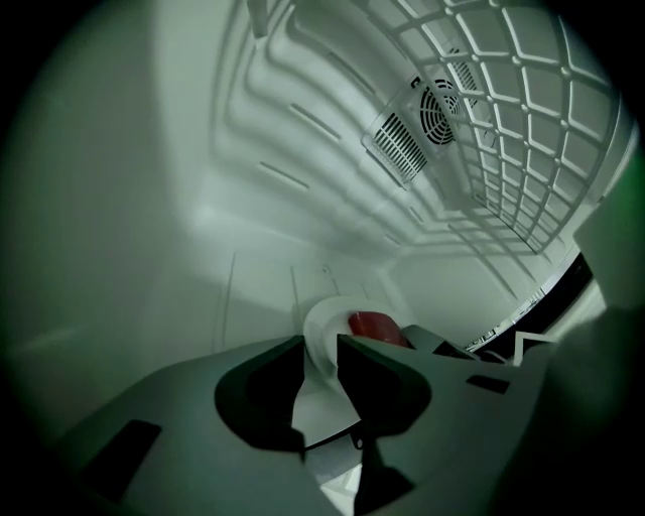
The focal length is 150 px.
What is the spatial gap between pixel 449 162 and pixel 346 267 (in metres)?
0.226

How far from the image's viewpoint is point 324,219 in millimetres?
190

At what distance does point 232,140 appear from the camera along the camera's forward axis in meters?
0.100

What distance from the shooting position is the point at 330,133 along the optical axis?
0.120m

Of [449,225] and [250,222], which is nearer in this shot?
[250,222]

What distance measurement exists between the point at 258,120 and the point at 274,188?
0.217 feet

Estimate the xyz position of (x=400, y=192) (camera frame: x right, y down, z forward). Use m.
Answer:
(0.107, -0.089, 0.189)

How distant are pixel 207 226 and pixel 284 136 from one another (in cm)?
11.3

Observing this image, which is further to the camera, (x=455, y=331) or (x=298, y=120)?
(x=455, y=331)

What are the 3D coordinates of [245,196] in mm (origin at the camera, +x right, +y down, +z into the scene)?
(-80, -63, 141)

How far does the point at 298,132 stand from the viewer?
11.3 cm

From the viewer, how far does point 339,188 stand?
166 mm

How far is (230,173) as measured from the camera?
120 mm

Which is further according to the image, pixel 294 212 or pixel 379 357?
pixel 294 212

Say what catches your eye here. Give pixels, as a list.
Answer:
- round fan grille (437, 118)
- white wire shelf (504, 121)
- red food (375, 326)

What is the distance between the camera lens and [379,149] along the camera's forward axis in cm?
14.1

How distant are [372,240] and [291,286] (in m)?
0.155

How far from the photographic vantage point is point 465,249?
20.3 cm
